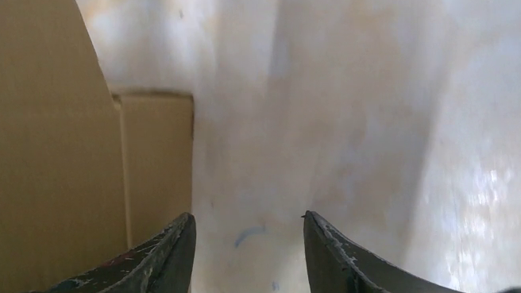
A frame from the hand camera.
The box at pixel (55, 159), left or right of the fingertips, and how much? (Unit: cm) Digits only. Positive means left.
4.9

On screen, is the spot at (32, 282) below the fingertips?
yes

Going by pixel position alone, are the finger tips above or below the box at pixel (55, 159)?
below

